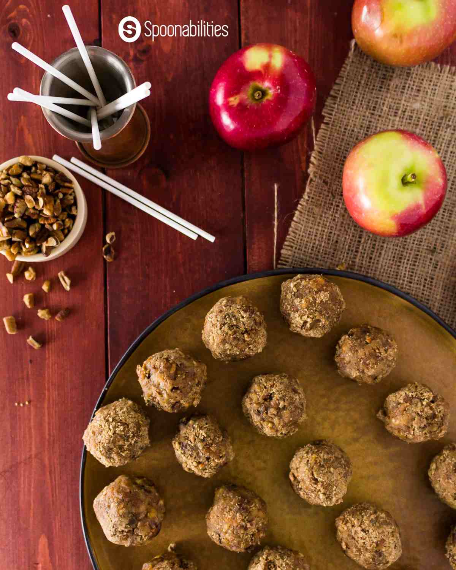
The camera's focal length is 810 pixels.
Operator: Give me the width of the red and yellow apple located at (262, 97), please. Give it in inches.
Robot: approximately 2.9 inches
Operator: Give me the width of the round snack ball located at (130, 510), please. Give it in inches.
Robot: approximately 1.8 inches
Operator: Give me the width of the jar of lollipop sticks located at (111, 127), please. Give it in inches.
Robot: approximately 2.3 inches
